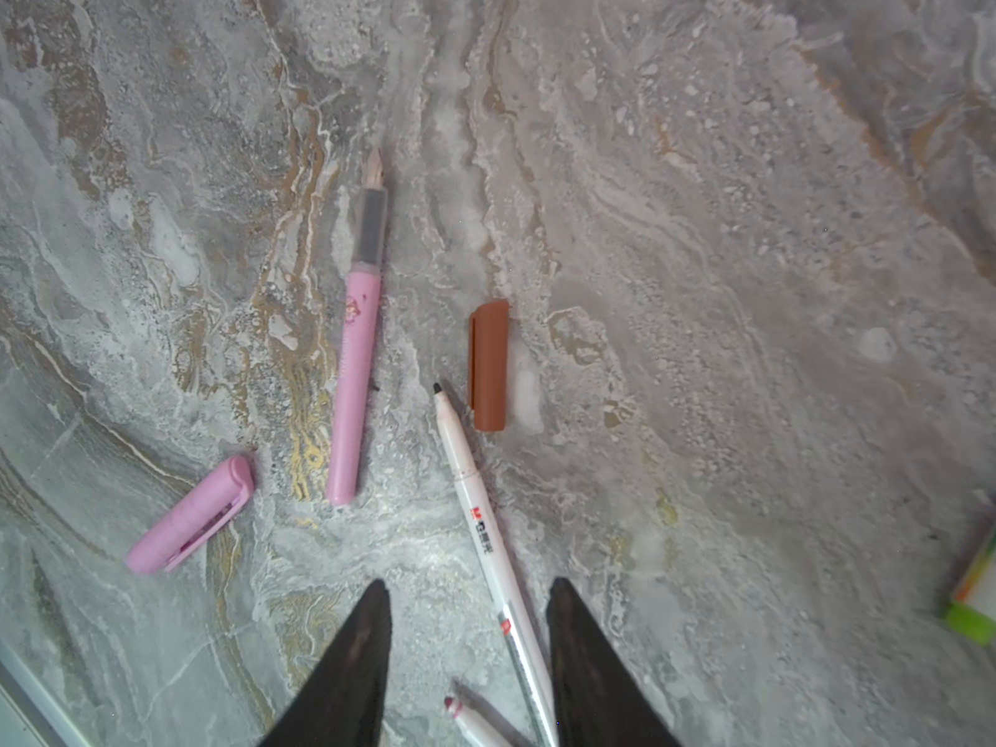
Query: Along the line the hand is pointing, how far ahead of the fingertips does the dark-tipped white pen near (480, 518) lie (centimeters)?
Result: 4.5
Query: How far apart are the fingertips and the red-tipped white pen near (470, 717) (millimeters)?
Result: 86
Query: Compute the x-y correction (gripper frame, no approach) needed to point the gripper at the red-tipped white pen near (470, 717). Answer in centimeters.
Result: 0.2 to the right, 8.4 down
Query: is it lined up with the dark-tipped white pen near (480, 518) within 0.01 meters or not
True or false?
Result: false
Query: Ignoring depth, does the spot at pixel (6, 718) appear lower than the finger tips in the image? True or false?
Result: true
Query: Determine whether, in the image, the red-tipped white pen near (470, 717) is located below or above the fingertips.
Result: below
